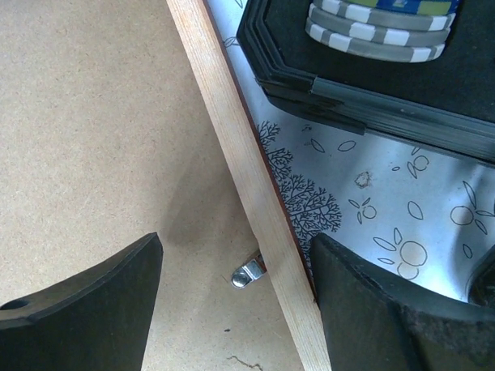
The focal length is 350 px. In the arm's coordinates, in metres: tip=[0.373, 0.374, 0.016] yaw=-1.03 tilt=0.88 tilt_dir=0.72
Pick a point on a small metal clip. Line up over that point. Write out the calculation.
Small metal clip: pixel (249, 273)
Spot straight below the gripper: (235, 240)
Offset right in the image ≈ 0.007 m
Offset up in the image ≈ -0.014 m
Image right, in the arm's axes = (cos(yaw), sin(yaw)) = (cos(-1.03), sin(-1.03)) = (0.515, -0.857)
Image up, in the arm's axes = (-sin(yaw), cos(yaw)) = (0.857, 0.515)
Move = offset right × image right + offset up × image up = 0.007 × (0.515, -0.857) + (-0.014) × (0.857, 0.515) = (-0.008, -0.013) m
New position = tip + move = (0.373, 0.374) + (-0.008, -0.013) = (0.365, 0.361) m
Length of the move = √((-0.008)² + (-0.013)²) = 0.015 m
Lined up to begin with (within 0.02 m)? 0.015 < 0.02, so yes
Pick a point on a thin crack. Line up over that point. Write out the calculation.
Thin crack: pixel (251, 366)
Spot straight below the gripper: (235, 240)
Offset right in the image ≈ 0.006 m
Offset up in the image ≈ -0.055 m
Image right, in the arm's axes = (cos(yaw), sin(yaw)) = (cos(-1.03), sin(-1.03)) = (0.515, -0.857)
Image up, in the arm's axes = (-sin(yaw), cos(yaw)) = (0.857, 0.515)
Move = offset right × image right + offset up × image up = 0.006 × (0.515, -0.857) + (-0.055) × (0.857, 0.515) = (-0.044, -0.033) m
New position = tip + move = (0.373, 0.374) + (-0.044, -0.033) = (0.329, 0.341) m
Length of the move = √((-0.044)² + (-0.033)²) = 0.055 m
Lined up to begin with (within 0.02 m)? 0.055 ≥ 0.02, so no
